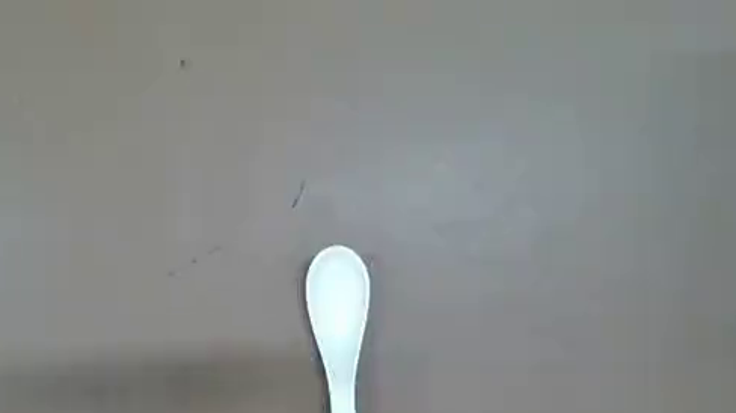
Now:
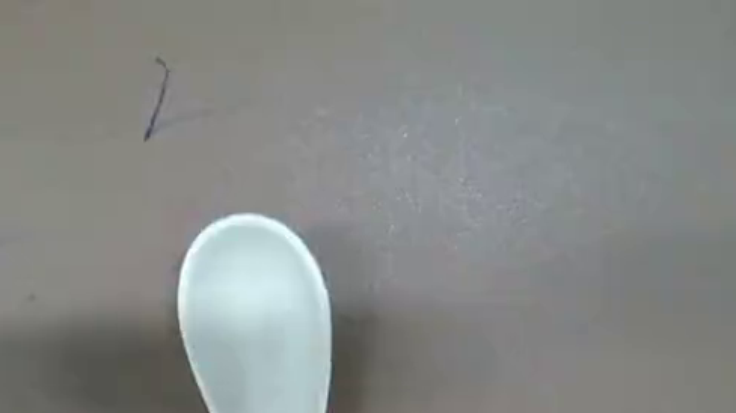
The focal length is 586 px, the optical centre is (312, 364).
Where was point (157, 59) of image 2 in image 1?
[300, 177]
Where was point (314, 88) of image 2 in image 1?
[365, 194]
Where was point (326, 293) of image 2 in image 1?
[368, 278]
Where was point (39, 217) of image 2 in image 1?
[241, 240]
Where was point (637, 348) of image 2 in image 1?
[498, 315]
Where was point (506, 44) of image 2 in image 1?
[447, 182]
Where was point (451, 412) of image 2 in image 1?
[416, 338]
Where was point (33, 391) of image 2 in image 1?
[230, 317]
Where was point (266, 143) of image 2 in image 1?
[343, 216]
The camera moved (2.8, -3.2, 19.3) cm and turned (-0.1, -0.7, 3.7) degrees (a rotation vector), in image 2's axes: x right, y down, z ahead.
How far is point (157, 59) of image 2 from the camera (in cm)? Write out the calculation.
Match in image 1: (300, 177)
Lens distortion: small
Corrected for the turn = (300, 177) rotated by (0.1, 0.7, -3.7) degrees = (295, 177)
Parallax in x = 295 − 157 = 138 px
Pixels from centre = 295 − 312 = -17 px
Depth = (focal length × move right − pixels from centre × move ahead) ÷ parallax = (586 × 2.8 − (-17) × 19.3) ÷ 138 = (1640.8 − (-328.1)) ÷ 138 = 1968.9 ÷ 138 = 14.3 cm
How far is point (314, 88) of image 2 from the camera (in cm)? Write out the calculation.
Match in image 1: (365, 194)
Lens distortion: small
Corrected for the turn = (365, 194) rotated by (0.1, 0.7, -3.7) degrees = (361, 189)
Parallax in y = 189 − 88 = 101 px
Pixels from centre = 189 − 364 = -175 px
Depth = (focal length × move down − pixels from centre × move ahead) ÷ parallax = (586 × (-3.2) − (-175) × 19.3) ÷ 101 = (-1875.2 − (-3377.5)) ÷ 101 = 1502.3 ÷ 101 = 14.9 cm
